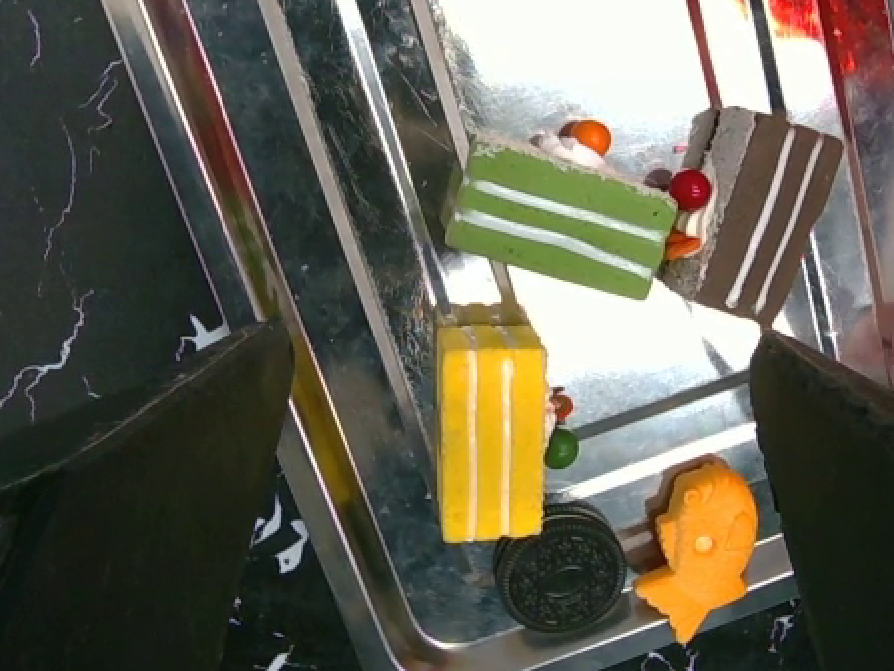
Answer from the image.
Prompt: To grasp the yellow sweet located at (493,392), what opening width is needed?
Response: 3.2 cm

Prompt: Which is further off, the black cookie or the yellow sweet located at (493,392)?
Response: the black cookie

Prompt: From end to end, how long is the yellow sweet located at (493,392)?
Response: 6.8 cm

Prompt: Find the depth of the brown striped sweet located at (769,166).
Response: 24.1 cm

